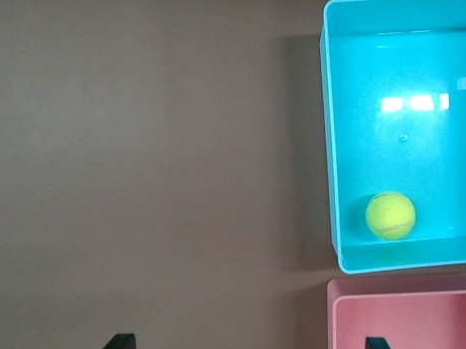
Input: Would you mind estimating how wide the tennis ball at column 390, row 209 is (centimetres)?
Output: 6.4
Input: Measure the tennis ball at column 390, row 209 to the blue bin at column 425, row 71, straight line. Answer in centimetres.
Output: 20.8
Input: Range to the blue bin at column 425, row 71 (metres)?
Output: 0.551
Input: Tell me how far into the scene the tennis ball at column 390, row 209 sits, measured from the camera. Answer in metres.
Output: 0.514
